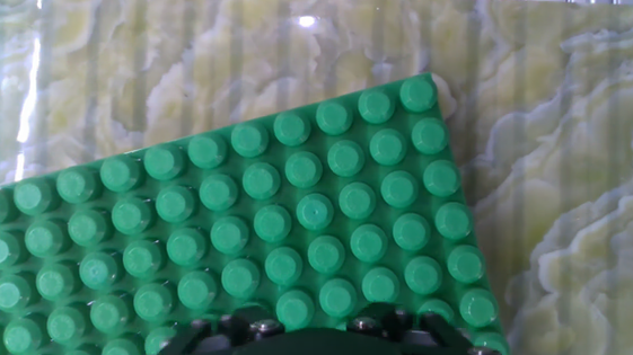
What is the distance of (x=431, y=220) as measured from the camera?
1.199 ft

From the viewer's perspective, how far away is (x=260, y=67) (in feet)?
1.401

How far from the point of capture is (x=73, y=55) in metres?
0.428

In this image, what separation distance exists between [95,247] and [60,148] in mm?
109

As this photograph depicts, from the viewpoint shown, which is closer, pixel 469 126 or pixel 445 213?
pixel 445 213

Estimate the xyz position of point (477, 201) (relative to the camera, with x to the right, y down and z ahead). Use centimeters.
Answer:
(13.4, 2.0, 42.2)

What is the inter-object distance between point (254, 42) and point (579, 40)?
273 mm

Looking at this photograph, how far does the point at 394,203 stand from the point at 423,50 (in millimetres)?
146

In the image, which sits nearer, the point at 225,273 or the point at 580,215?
the point at 225,273

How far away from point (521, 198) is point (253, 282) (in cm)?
23.1

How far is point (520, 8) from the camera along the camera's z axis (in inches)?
16.77

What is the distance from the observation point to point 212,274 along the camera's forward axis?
0.366 meters

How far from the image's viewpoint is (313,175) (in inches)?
14.13

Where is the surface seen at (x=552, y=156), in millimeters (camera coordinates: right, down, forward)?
(196, -18, 423)

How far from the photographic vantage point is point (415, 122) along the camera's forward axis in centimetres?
36.5

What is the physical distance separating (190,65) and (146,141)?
73 mm

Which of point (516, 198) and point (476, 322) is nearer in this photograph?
point (476, 322)

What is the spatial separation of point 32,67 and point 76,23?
0.052 m

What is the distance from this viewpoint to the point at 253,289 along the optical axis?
0.362 meters

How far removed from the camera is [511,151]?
0.423 m

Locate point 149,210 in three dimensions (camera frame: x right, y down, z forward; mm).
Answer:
(-118, 23, 364)
